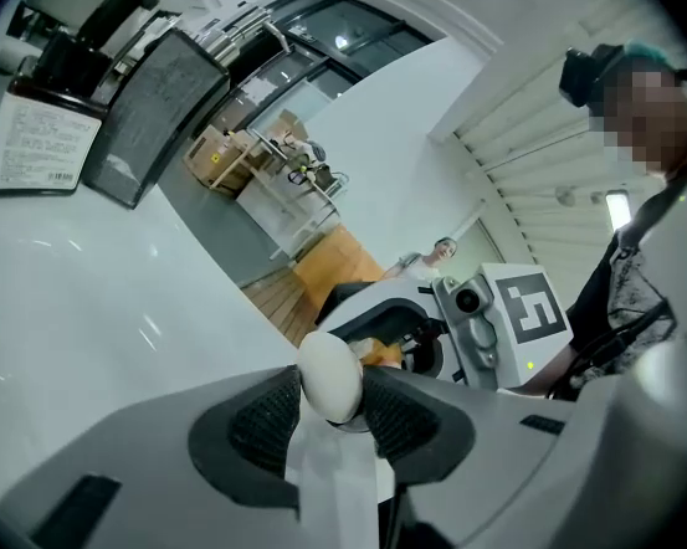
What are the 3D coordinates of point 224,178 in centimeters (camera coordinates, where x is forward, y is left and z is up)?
(156.3, 119.4, 98.4)

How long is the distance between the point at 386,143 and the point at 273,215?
1.619 metres

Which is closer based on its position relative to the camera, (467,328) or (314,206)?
(467,328)

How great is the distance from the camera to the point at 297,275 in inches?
82.76

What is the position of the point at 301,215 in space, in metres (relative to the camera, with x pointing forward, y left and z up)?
(1.880, 0.437, 0.621)

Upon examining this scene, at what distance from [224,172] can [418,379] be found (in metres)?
2.138

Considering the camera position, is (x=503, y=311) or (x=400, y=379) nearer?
(x=400, y=379)

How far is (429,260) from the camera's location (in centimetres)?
146.0

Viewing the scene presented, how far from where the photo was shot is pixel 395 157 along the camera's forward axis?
2.037 m

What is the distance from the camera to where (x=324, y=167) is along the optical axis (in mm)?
1420

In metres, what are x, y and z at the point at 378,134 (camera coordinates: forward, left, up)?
(1.978, -0.447, 1.707)

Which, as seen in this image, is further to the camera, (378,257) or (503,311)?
(378,257)

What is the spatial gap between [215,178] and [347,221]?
4.936ft

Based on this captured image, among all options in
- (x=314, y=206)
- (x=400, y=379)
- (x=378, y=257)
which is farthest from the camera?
(x=378, y=257)

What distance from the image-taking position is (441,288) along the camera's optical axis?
0.154 meters

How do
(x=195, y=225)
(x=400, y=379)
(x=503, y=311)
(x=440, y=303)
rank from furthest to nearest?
(x=195, y=225)
(x=440, y=303)
(x=503, y=311)
(x=400, y=379)

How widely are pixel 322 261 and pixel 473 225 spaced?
2.136m

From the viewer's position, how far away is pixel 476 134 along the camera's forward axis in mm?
1635

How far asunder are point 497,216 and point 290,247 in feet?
9.119

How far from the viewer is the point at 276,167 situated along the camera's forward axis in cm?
190.2

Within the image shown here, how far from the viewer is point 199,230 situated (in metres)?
1.037

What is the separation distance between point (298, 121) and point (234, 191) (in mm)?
1066

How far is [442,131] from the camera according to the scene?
1.755 m
